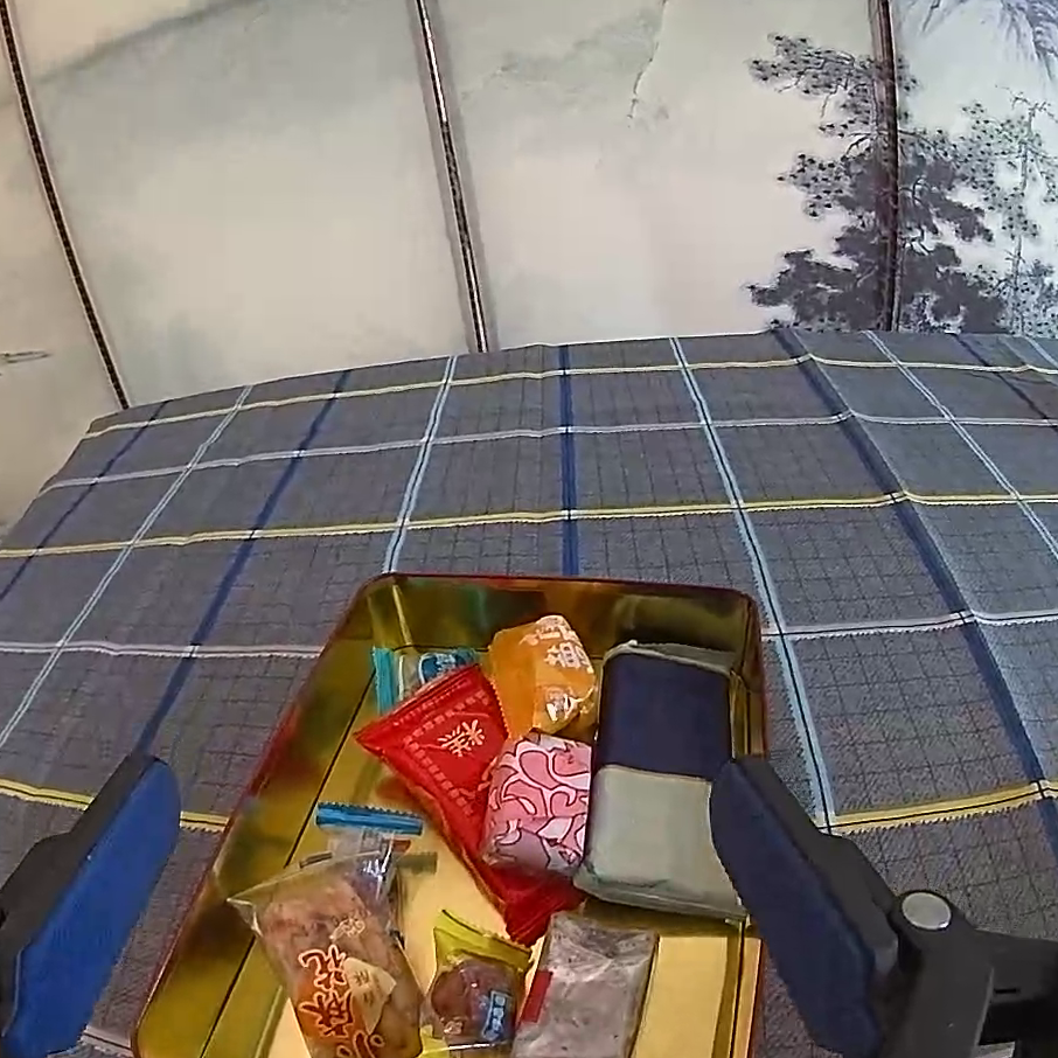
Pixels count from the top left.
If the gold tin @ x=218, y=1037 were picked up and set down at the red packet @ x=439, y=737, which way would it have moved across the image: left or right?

right

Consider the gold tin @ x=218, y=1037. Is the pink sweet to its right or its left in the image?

right

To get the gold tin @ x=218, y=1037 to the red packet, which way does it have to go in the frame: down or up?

up

